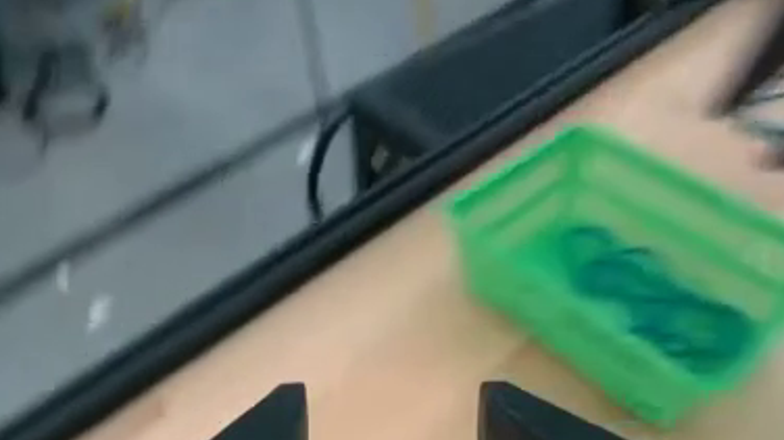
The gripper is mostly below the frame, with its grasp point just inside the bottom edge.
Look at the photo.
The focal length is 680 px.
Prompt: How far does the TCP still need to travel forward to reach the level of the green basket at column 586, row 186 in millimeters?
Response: Projected onto the approach axis, the distance from the fingertips to the green basket comes to 295 millimeters.

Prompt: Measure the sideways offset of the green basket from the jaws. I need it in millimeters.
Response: Compared with the fingertips, the green basket sits off to the side by 140 millimeters right.

